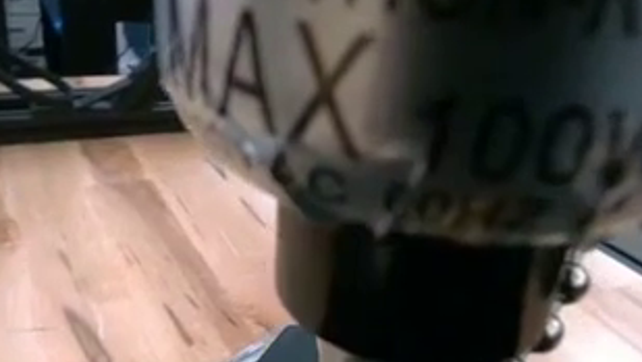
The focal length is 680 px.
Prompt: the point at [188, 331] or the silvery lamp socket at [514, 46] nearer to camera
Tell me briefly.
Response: Looks like the silvery lamp socket at [514, 46].

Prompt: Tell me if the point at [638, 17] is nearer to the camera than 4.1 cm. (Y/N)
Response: N

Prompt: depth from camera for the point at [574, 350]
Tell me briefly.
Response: Roughly 28.5 cm.

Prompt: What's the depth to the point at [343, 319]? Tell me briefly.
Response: Approximately 6.0 cm.

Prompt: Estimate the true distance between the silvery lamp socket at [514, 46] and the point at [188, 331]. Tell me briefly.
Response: Just about 23.7 cm.

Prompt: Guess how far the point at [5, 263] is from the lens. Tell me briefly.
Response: 29.4 cm from the camera.

